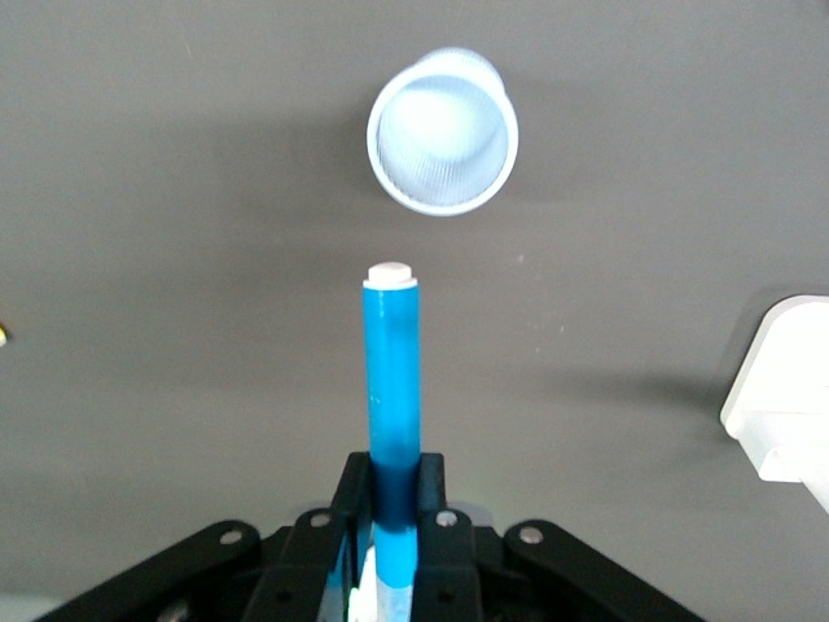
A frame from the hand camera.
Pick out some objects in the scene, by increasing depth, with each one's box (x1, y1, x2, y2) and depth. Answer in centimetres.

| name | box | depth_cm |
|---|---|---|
| white plastic object | [364, 262, 417, 290] | 13.5 |
| white plastic object | [367, 48, 518, 216] | 38.4 |
| white plastic object | [720, 295, 829, 512] | 48.6 |

